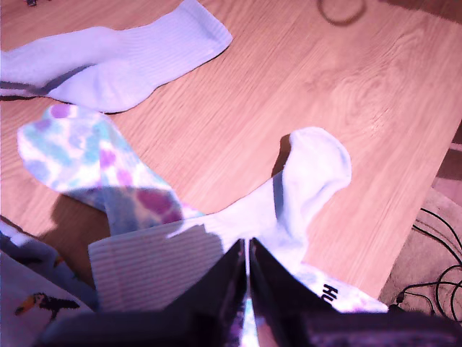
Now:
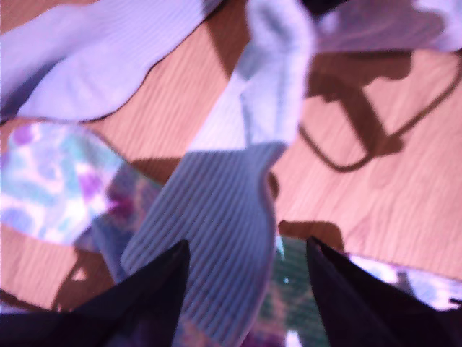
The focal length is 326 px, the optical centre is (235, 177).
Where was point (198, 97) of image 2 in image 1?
[188, 115]
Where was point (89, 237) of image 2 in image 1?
[93, 194]
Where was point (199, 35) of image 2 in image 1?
[196, 74]
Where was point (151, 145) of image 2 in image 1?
[148, 140]
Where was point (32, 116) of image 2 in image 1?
[60, 99]
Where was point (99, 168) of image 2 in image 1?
[116, 149]
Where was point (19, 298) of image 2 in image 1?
[24, 230]
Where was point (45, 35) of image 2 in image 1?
[88, 45]
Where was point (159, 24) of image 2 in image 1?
[169, 59]
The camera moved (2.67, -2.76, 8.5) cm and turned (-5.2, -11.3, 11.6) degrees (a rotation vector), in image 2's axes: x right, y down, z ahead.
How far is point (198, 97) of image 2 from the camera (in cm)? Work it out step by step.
Match in image 1: (188, 115)
Lens distortion: small
Without the rotation = (188, 115) rotated by (5.2, 11.3, -11.6) degrees = (237, 89)
Disparity in x = 237 - 198 = 39 px
Pixels from centre = 237 - 235 = 2 px
Depth = (focal length · move right - pixels from centre · move ahead) / disparity = (326 · 2.67 - 2 · 8.5) / 39 = (870.42 - 17) / 39 = 853.42 / 39 = 21.9 cm
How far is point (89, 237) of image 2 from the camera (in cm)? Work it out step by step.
Match in image 1: (93, 194)
Lens distortion: small
Without the rotation = (93, 194) rotated by (5.2, 11.3, -11.6) degrees = (167, 185)
Disparity in x = 167 - 89 = 78 px
Pixels from centre = 167 - 235 = -68 px
Depth = (focal length · move right - pixels from centre · move ahead) / disparity = (326 · 2.67 - (-68) · 8.5) / 78 = (870.42 - (-578)) / 78 = 1448.42 / 78 = 18.6 cm
